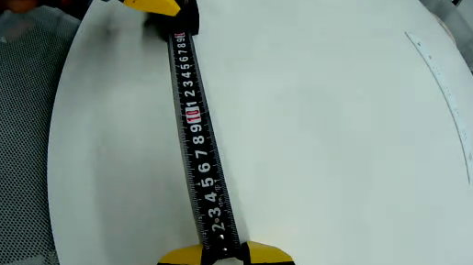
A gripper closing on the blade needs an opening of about 2.3 cm.
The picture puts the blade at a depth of 12.7 cm.
